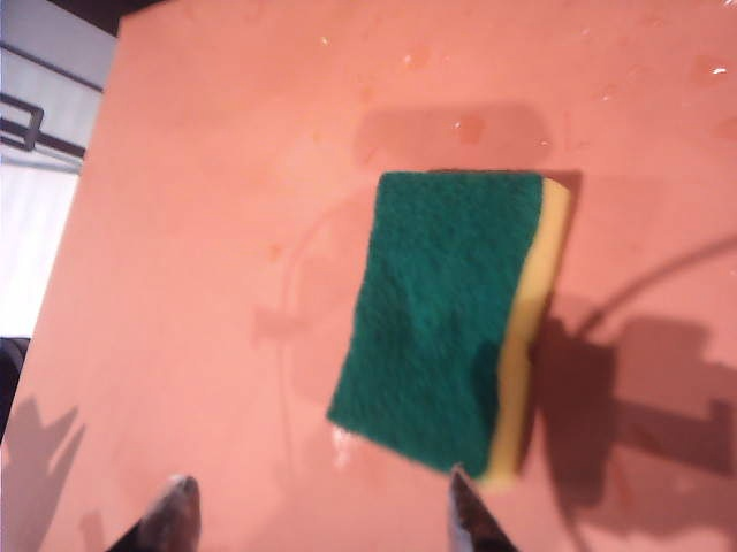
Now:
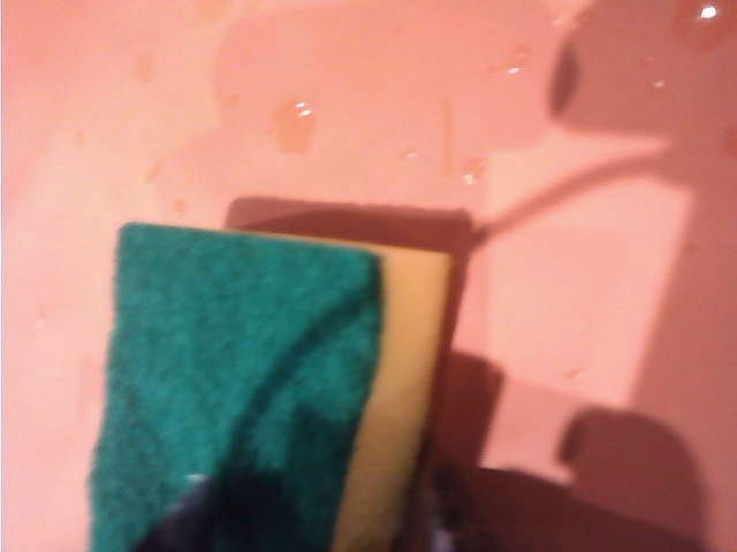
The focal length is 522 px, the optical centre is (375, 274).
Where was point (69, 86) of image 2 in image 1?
[305, 108]
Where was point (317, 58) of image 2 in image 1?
[487, 91]
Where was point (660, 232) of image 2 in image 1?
[683, 175]
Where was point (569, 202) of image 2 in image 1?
[636, 163]
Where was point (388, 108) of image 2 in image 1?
[532, 117]
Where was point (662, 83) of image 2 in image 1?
[686, 103]
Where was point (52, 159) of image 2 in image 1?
[289, 153]
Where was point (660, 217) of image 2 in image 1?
[683, 168]
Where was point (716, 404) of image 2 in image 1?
[709, 255]
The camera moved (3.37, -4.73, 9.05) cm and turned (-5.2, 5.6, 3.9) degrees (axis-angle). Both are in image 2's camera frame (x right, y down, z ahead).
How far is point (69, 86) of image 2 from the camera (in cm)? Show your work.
Same point in image 1: (305, 108)
Lens distortion: small
Without the rotation = (305, 108) rotated by (5.2, -5.6, -3.9) degrees = (235, 58)
Parallax in x = 235 - 69 = 166 px
Pixels from centre = 235 - 375 = -140 px
Depth = (focal length * move right - pixels from centre * move ahead) / parallax = (522 * 3.37 - (-140) * 9.05) / 166 = (1759.14 - (-1267)) / 166 = 3026.14 / 166 = 18.2 cm
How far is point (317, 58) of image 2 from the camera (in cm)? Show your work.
Same point in image 1: (487, 91)
Lens distortion: small
Without the rotation = (487, 91) rotated by (5.2, -5.6, -3.9) degrees = (423, 33)
Parallax in x = 423 - 317 = 106 px
Pixels from centre = 423 - 375 = 48 px
Depth = (focal length * move right - pixels from centre * move ahead) / parallax = (522 * 3.37 - 48 * 9.05) / 106 = (1759.14 - 434.4) / 106 = 1324.74 / 106 = 12.5 cm
